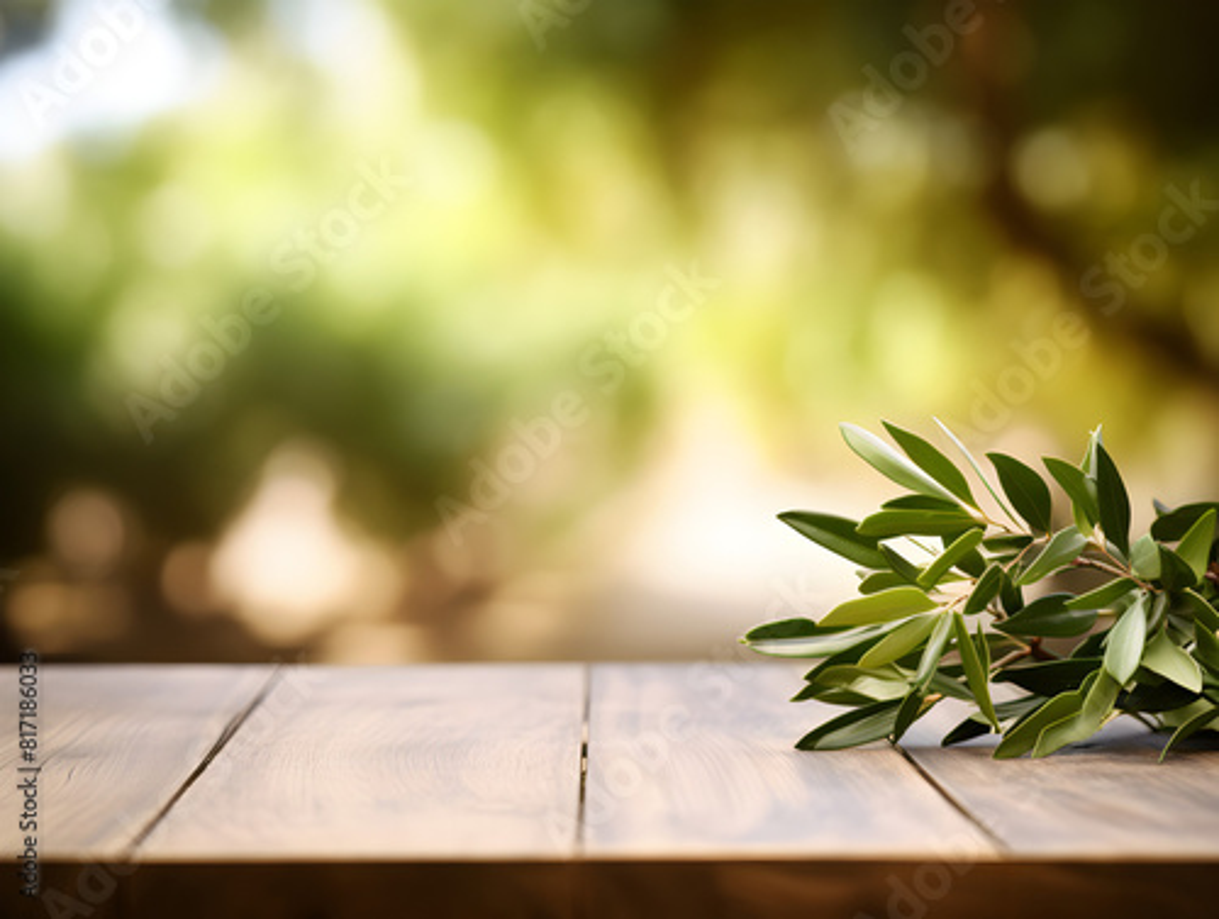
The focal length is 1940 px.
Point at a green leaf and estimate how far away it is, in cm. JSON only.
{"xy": [815, 642], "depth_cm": 70.6}
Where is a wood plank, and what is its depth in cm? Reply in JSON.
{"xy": [391, 771], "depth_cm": 68.3}
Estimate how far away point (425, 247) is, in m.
0.919
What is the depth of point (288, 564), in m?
0.927
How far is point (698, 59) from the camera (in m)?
0.913
